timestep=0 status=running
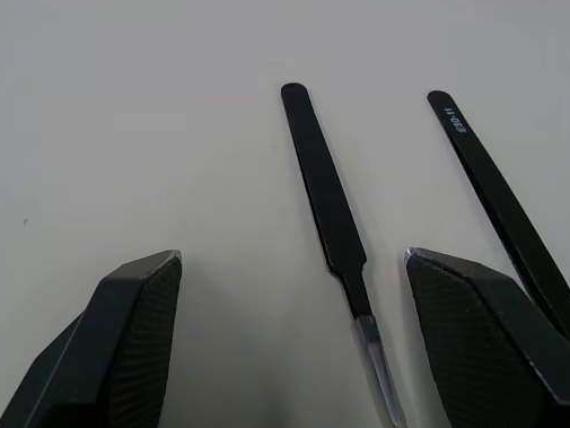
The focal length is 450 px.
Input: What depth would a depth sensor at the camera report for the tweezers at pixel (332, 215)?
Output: About 0.105 m from the camera.
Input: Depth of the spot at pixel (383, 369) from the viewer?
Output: The camera is 0.086 m from the spot at pixel (383, 369).
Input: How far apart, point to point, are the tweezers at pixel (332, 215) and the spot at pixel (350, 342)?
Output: Just about 0.030 m.
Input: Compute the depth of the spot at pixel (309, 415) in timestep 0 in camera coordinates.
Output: The spot at pixel (309, 415) in timestep 0 sits about 0.081 m away.
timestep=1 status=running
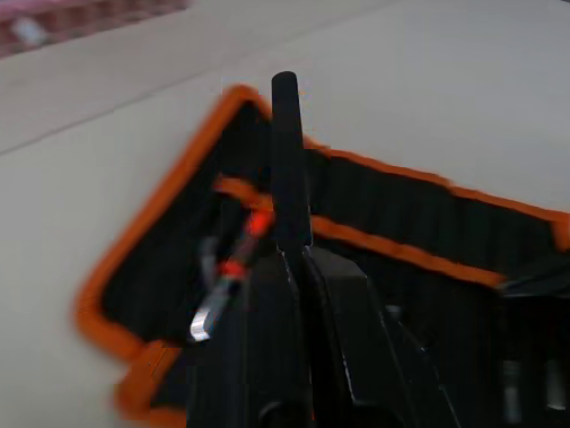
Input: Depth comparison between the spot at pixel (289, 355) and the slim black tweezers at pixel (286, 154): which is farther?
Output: The slim black tweezers at pixel (286, 154), by depth.
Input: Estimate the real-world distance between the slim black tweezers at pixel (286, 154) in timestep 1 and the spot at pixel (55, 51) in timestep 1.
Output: Somewhere around 0.251 m.
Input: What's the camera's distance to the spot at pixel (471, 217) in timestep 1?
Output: Its depth is about 0.226 m.
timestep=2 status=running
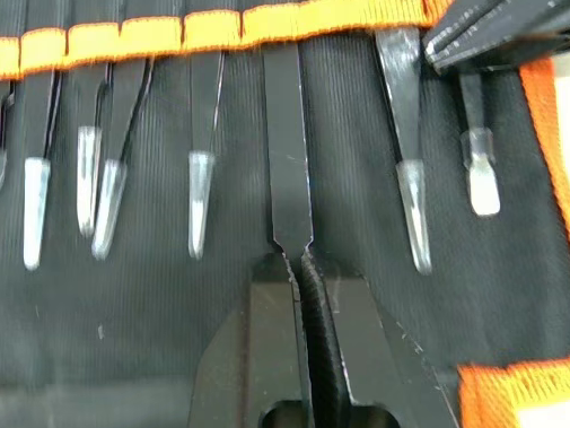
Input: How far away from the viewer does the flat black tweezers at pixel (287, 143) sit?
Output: About 0.108 m.
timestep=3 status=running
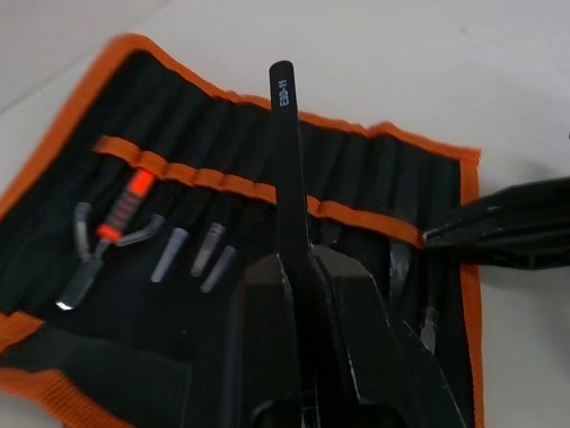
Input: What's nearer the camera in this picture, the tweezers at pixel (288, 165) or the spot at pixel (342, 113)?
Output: The tweezers at pixel (288, 165) is closest.
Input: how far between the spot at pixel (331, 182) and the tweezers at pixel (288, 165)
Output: Estimated: 0.107 m.
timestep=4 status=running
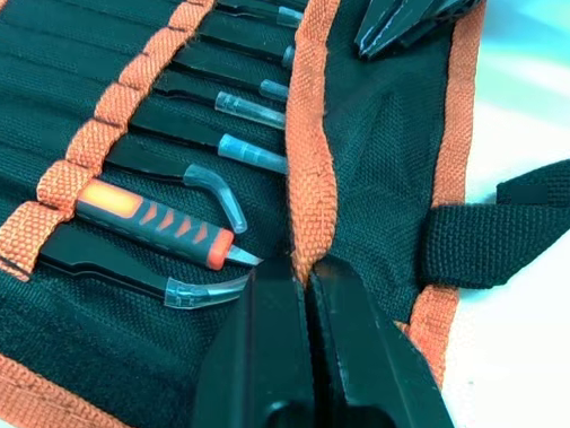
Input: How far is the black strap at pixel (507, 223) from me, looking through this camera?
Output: It's about 0.108 m away.
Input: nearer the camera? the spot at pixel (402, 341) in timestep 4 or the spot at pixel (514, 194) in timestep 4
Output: That would be the spot at pixel (402, 341) in timestep 4.
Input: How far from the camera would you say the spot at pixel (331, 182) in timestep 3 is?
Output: I'd estimate 0.215 m.
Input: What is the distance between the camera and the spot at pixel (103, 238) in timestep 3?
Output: Somewhere near 0.182 m.
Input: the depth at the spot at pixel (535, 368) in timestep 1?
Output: That's 0.172 m.
